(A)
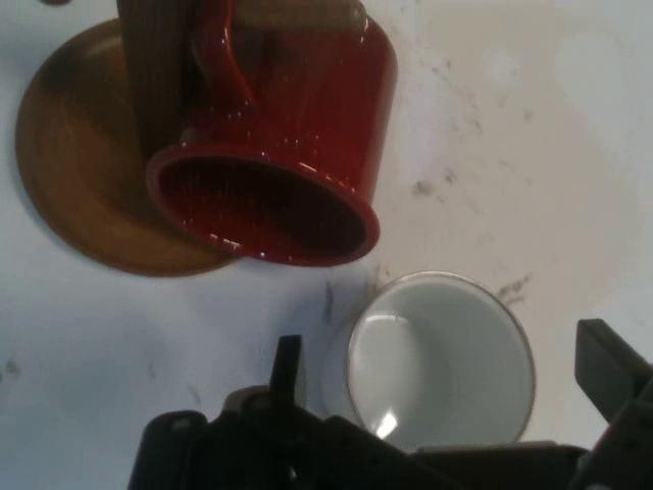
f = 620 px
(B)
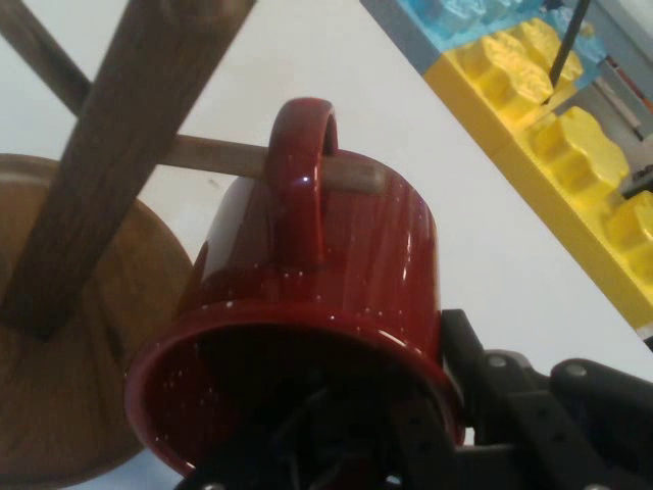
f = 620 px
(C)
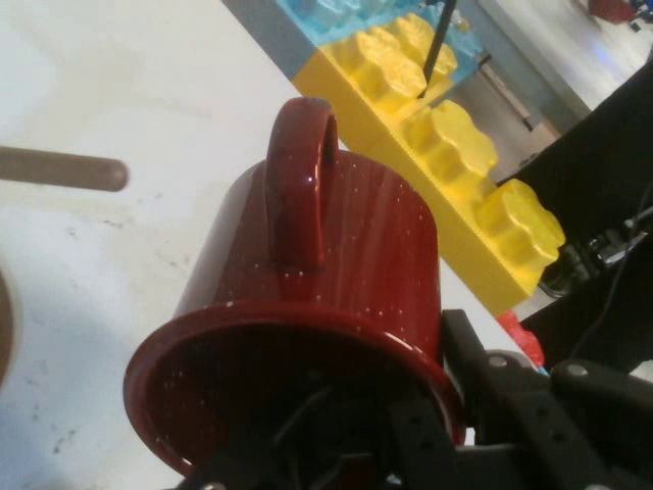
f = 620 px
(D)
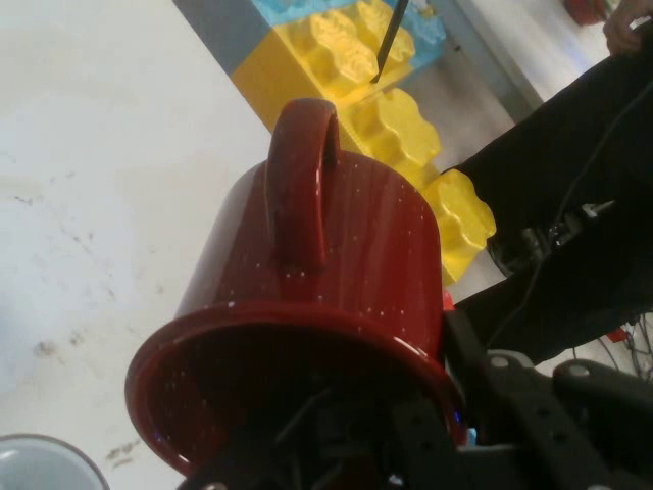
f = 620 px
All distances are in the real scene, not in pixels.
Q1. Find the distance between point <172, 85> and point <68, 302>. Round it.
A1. 0.23 m

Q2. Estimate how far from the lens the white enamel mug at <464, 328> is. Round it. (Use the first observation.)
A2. 0.31 m

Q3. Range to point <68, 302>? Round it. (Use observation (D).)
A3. 0.41 m

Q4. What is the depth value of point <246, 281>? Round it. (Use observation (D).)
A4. 0.15 m

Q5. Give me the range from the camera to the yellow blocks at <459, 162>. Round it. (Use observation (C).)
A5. 1.12 m

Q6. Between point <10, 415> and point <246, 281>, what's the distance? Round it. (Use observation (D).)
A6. 0.28 m

